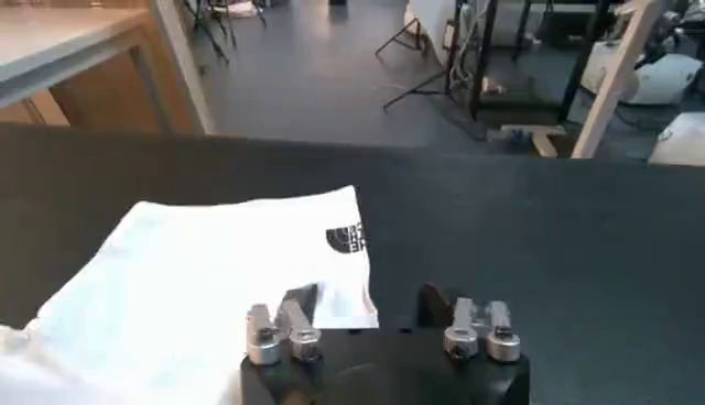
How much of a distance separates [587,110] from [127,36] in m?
2.340

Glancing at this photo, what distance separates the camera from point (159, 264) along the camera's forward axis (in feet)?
0.805

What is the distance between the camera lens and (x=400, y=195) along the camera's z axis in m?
0.296

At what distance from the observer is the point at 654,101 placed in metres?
2.247

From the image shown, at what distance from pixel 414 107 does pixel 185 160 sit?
2.117m

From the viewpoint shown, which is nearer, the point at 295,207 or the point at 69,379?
the point at 69,379

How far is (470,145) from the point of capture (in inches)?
75.35

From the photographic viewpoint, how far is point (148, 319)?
214 mm

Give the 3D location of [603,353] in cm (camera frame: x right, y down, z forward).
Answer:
(13.4, 7.9, 19.2)

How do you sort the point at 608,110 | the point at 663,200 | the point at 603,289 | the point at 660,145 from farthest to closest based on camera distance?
1. the point at 660,145
2. the point at 608,110
3. the point at 663,200
4. the point at 603,289

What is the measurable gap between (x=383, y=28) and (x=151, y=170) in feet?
12.818

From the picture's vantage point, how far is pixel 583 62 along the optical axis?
1888 mm

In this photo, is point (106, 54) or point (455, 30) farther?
point (455, 30)

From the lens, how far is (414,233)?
26.3 cm

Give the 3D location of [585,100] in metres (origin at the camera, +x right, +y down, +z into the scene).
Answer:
(1.451, -0.671, 2.240)

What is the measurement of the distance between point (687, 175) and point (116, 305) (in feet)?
1.489

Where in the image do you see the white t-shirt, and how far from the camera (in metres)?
(188,286), 0.232 metres

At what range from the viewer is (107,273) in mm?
240
